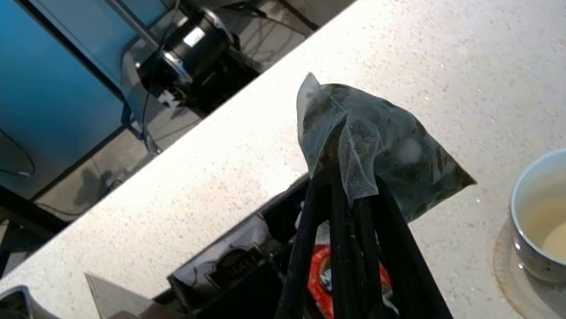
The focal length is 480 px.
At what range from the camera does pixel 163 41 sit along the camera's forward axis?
1.36 m

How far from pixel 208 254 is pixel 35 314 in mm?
136

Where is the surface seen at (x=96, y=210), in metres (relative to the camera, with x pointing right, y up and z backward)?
(-0.232, -0.065, -0.618)

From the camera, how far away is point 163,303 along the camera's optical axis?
0.49 m

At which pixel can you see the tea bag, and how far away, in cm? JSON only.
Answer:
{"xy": [379, 150], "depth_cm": 12.2}

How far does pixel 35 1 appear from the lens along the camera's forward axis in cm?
162.6

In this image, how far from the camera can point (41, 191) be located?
2.05m

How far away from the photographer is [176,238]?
21.54 inches

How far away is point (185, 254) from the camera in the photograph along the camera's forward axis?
531mm

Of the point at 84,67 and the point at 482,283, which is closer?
the point at 482,283

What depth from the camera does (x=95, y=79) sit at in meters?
1.89

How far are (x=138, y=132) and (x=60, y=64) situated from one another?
0.40m

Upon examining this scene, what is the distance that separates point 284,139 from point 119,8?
99.0 cm

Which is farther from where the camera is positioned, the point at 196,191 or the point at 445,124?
the point at 196,191

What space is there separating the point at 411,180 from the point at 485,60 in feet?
1.45

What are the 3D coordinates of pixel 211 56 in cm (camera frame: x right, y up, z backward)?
(-19.1, 27.9, -138.4)

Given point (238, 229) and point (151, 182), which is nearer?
point (238, 229)

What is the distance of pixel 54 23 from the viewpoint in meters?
1.69
